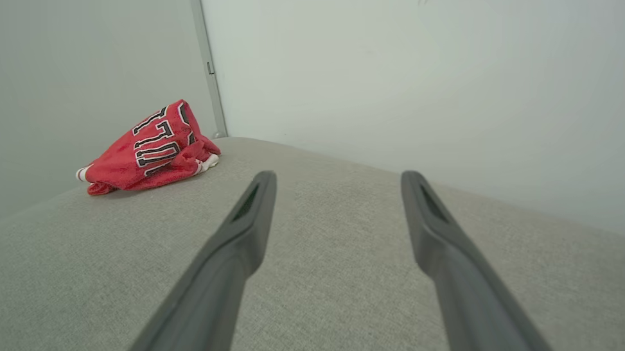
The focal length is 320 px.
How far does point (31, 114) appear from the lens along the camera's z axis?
668mm

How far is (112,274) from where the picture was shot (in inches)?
12.56

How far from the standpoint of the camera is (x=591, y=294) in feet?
0.80

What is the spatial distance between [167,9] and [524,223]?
3.084 feet

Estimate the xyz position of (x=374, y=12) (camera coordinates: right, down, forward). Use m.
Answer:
(0.123, -0.320, 0.589)

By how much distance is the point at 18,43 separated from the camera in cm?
62.1

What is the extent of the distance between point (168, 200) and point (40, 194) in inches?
19.43

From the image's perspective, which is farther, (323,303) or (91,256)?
(91,256)

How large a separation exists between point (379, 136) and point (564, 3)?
1.280 ft

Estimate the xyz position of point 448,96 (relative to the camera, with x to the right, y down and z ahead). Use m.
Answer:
(0.252, -0.147, 0.556)

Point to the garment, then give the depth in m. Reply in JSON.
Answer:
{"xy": [146, 152], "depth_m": 0.460}

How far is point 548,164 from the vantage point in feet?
1.60

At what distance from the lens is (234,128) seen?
1048 mm

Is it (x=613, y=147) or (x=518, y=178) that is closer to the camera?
(x=613, y=147)

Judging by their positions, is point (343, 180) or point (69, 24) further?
point (69, 24)

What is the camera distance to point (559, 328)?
0.22m

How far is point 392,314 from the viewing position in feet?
0.81

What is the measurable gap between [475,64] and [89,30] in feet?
2.69
